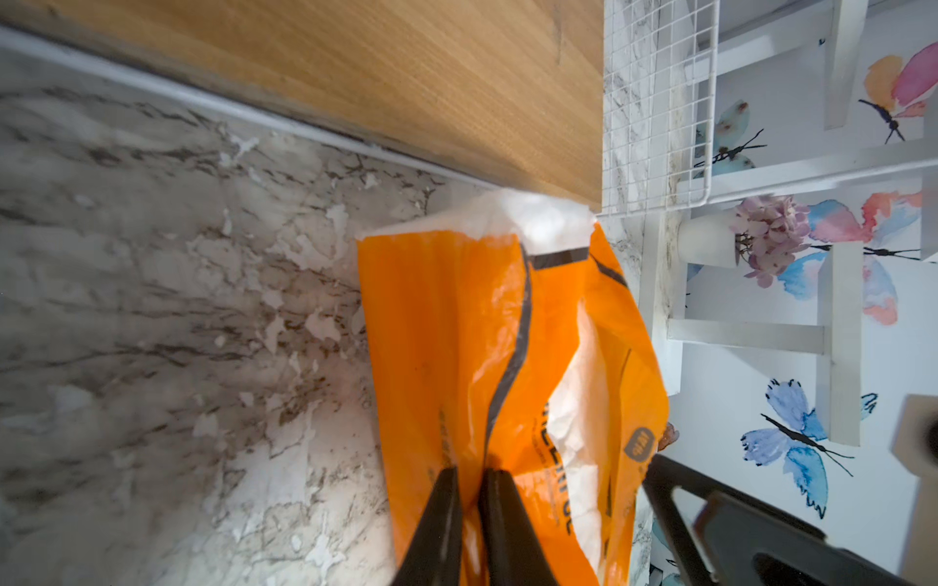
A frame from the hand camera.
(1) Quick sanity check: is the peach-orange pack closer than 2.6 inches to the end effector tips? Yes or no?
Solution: yes
